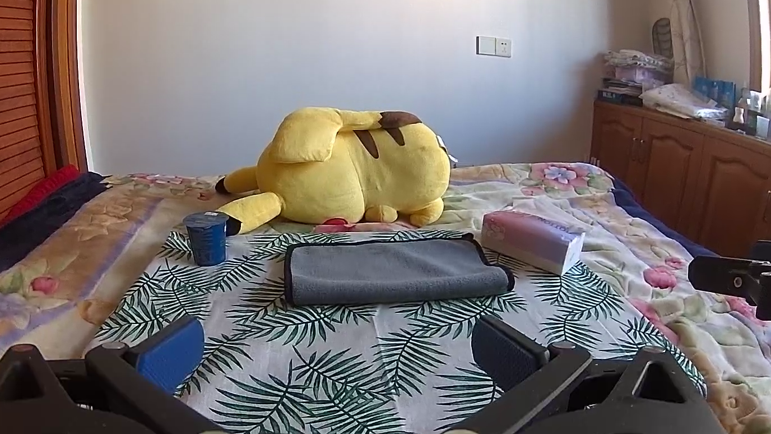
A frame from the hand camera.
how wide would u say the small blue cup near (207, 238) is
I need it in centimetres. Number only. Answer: 5.6
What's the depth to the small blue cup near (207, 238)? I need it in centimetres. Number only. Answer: 56.1
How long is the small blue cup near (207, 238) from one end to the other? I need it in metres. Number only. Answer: 0.078
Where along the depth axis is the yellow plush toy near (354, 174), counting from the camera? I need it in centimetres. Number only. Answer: 77.3
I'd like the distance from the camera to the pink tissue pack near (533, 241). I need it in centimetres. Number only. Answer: 56.8
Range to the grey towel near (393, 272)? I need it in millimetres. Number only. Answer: 540
